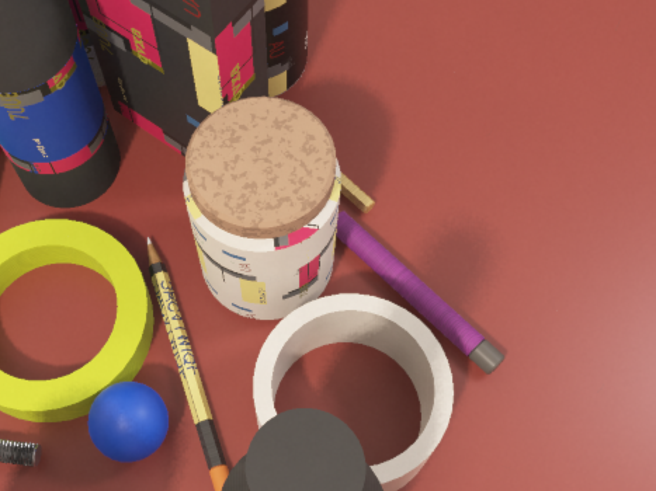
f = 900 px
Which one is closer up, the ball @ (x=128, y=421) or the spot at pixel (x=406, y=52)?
the ball @ (x=128, y=421)
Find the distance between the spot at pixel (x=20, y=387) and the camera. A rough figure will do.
17 inches
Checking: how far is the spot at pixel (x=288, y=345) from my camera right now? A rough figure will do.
17 inches
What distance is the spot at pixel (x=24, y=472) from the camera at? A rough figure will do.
17 inches
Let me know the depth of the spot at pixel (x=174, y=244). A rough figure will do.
20 inches
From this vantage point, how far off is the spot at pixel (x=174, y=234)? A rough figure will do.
20 inches
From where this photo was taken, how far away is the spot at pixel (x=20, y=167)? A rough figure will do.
19 inches
